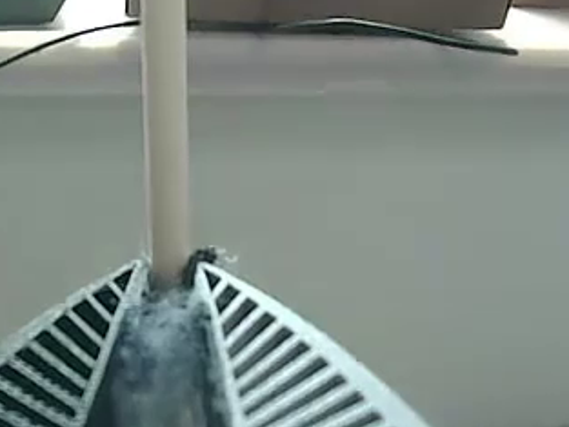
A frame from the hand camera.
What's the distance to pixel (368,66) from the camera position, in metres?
Its depth is about 0.399 m.
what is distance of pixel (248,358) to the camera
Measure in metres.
Roughly 0.109 m.
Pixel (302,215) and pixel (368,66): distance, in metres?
Roughly 0.096 m.
